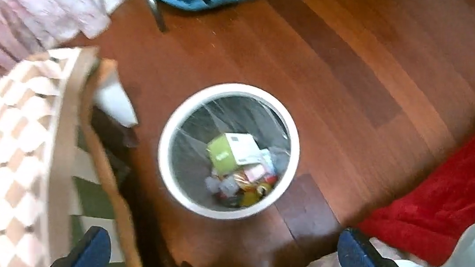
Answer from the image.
I'd like to know the width of the white round trash bin. [centimetres] A rough figure will do. Return JSON.
Answer:
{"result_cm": 25}
Between the white round trash bin and the red fabric, which is further from where the shot was taken? Return JSON.
Answer:
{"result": "white round trash bin"}
